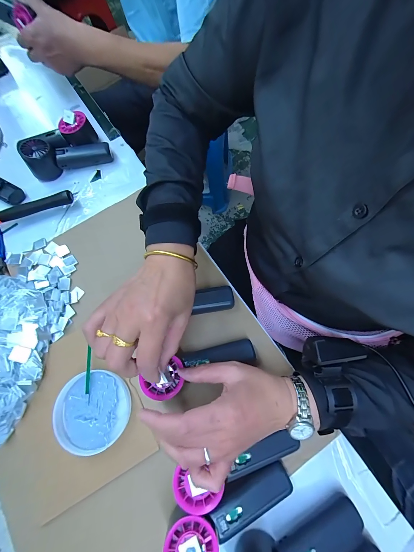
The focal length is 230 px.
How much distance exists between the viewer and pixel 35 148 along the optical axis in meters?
0.434

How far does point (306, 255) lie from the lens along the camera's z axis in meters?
0.231

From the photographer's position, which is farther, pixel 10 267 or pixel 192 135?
pixel 10 267

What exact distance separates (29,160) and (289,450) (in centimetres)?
62.6

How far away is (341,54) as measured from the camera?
154 millimetres

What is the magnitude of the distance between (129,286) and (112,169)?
0.337 meters

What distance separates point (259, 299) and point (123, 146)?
1.393 ft

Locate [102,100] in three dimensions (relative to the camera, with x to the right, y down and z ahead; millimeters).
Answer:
(-295, -496, 656)

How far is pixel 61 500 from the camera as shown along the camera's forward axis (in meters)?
0.295

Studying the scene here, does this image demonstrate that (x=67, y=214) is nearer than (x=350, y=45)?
No

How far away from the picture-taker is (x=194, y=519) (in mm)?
252

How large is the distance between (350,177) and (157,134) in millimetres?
217

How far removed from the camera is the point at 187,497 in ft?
0.849

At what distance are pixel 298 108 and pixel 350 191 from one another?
0.078 meters

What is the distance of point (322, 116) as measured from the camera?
0.174 meters

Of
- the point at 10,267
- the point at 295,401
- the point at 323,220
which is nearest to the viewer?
the point at 323,220

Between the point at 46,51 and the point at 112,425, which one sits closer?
the point at 112,425

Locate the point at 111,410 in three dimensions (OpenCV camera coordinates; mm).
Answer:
(-133, 189, 325)

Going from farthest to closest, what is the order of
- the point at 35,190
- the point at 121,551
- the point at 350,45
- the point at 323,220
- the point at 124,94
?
the point at 124,94 → the point at 35,190 → the point at 121,551 → the point at 323,220 → the point at 350,45

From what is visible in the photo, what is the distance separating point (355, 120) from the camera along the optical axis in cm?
16.3

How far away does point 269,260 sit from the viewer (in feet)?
1.140

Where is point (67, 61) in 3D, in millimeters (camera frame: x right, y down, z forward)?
(-297, -456, 493)
